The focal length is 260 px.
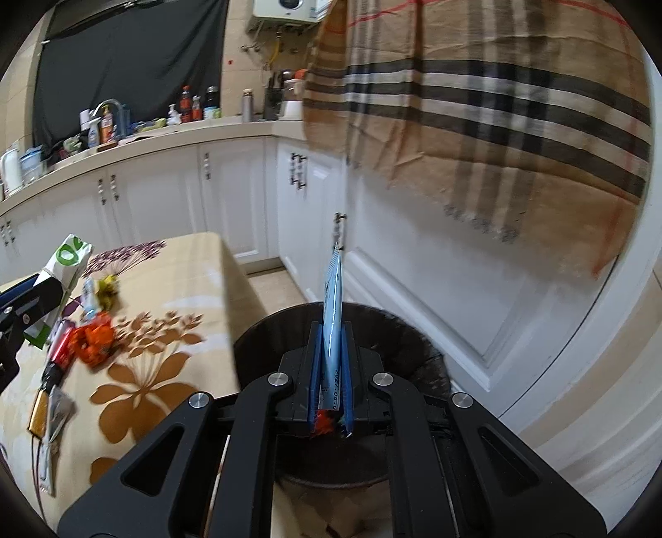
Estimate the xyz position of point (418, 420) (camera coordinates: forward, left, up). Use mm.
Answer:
(57, -23, -41)

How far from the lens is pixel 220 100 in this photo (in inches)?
47.88

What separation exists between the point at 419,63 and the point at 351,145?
0.22 metres

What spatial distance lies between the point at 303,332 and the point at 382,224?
0.28 m

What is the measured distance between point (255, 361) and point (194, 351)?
0.14m

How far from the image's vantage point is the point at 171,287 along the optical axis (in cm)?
27.1

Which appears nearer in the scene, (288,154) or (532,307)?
(532,307)

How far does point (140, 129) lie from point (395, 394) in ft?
5.70

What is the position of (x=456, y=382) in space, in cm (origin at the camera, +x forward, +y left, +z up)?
(40.2, -23.2, -21.6)

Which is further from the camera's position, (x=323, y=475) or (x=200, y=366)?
(x=323, y=475)

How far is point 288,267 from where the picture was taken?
1235mm

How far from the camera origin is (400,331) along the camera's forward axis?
0.35 m

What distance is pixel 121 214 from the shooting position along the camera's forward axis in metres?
0.82

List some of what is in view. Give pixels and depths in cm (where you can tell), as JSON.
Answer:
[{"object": "paper package", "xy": [67, 261]}, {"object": "light blue sachet", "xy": [334, 297]}, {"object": "orange wrapper", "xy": [93, 339]}, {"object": "yellow wrapper", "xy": [108, 290]}, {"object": "table", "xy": [186, 290], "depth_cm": 27.0}, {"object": "black trash bin", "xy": [418, 351], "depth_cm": 32.5}]

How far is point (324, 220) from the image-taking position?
0.75 m

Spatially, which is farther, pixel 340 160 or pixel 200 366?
pixel 340 160

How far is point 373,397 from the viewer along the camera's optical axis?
7.2 cm

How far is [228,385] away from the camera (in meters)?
0.18
